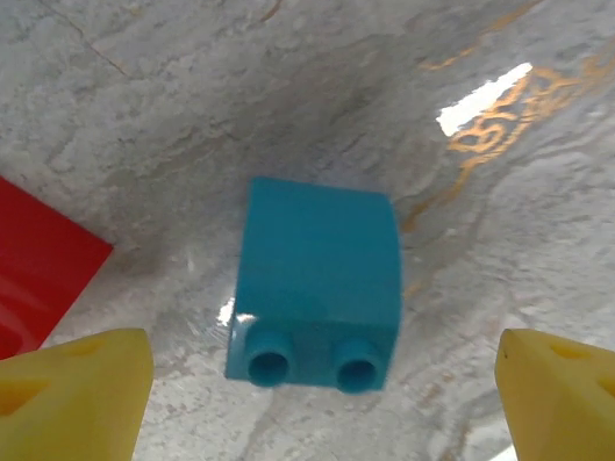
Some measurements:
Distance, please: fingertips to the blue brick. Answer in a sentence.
Distance is 1.8cm.
